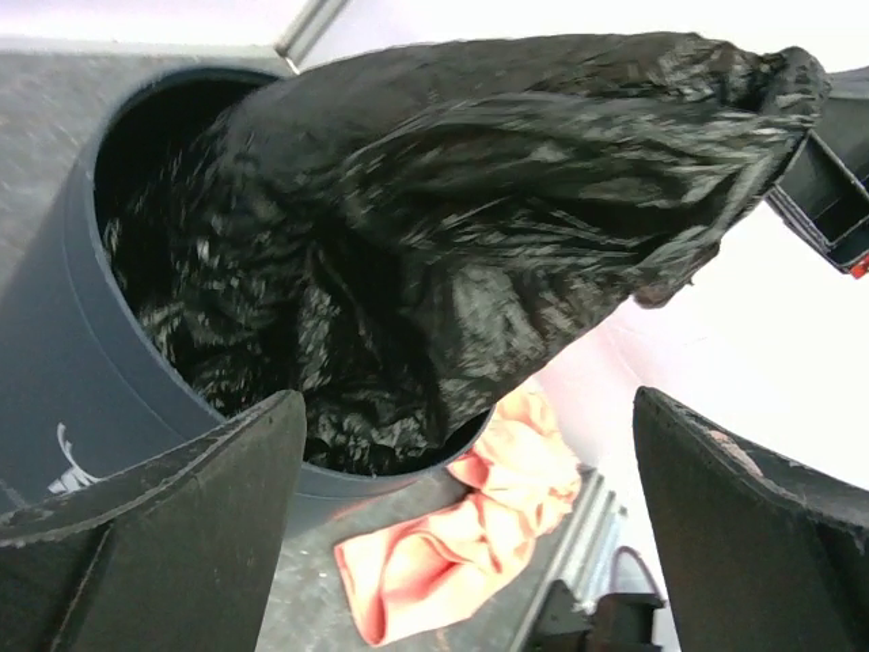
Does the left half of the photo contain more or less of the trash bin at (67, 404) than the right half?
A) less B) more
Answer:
B)
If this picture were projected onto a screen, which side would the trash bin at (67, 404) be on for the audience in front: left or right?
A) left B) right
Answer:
A)
